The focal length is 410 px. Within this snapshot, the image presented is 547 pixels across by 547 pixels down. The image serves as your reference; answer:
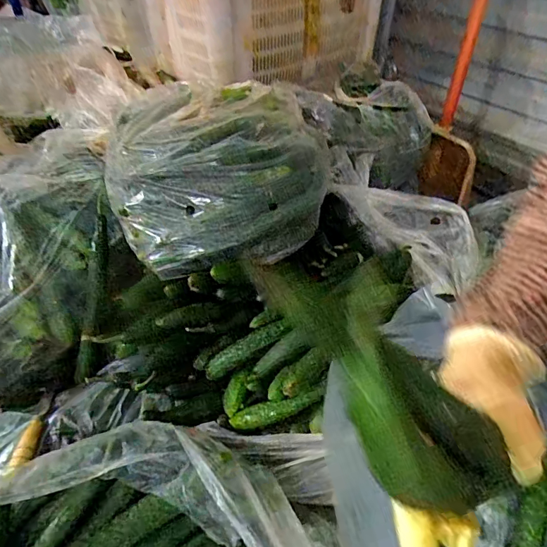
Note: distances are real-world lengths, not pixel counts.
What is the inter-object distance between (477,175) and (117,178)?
0.985 meters

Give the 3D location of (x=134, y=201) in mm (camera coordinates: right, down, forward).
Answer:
(-203, -105, 605)

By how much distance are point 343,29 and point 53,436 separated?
3.706 feet

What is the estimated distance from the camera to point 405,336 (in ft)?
1.580

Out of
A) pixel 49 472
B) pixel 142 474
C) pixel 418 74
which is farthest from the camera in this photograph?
pixel 418 74

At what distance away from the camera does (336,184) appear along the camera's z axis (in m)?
0.736

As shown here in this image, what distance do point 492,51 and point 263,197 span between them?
2.907ft

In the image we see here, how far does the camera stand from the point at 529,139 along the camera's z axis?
1.141m

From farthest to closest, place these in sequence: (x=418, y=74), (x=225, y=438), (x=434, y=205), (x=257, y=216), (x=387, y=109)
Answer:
1. (x=418, y=74)
2. (x=387, y=109)
3. (x=434, y=205)
4. (x=257, y=216)
5. (x=225, y=438)

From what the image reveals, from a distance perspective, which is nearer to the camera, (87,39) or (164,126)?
(164,126)

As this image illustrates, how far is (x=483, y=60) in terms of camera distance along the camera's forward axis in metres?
1.097

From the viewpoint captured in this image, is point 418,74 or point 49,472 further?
point 418,74

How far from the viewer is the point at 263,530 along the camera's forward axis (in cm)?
45.8

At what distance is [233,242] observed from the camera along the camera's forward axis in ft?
1.949

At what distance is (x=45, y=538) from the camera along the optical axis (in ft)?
1.373

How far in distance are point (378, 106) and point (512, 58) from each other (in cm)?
36.3

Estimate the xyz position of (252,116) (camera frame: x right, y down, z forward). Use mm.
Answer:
(-32, -245, 646)

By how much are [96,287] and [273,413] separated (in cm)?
33.0

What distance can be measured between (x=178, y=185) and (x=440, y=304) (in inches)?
15.01

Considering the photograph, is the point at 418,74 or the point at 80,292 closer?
the point at 80,292

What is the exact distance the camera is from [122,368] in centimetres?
64.6

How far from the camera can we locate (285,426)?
560 mm

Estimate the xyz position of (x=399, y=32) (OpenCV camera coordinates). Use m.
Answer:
(0.379, -0.727, 1.248)
